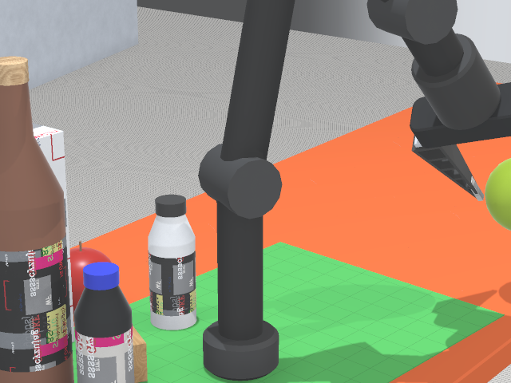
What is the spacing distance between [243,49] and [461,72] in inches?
7.57

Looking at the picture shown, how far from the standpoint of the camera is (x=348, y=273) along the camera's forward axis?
138.1 centimetres

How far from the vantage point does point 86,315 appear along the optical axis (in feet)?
3.460

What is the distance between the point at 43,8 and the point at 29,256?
14.872 ft

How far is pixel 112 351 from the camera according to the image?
1.062 metres

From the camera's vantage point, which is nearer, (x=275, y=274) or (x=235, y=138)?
(x=235, y=138)

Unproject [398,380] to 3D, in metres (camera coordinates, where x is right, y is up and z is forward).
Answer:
(0.130, -0.171, 1.149)

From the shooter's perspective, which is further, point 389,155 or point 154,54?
point 154,54

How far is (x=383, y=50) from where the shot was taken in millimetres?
6110

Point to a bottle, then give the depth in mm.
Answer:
(172,266), 1224 mm

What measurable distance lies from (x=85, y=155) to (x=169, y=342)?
337.6 centimetres

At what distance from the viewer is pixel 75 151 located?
4.589 m

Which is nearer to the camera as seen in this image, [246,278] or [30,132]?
[30,132]

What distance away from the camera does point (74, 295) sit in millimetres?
1249

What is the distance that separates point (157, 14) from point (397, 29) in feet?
19.622

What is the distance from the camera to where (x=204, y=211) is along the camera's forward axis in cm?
156.9

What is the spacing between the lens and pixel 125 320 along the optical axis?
1063mm

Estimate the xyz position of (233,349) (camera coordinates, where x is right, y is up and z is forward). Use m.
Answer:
(-0.020, -0.141, 1.134)
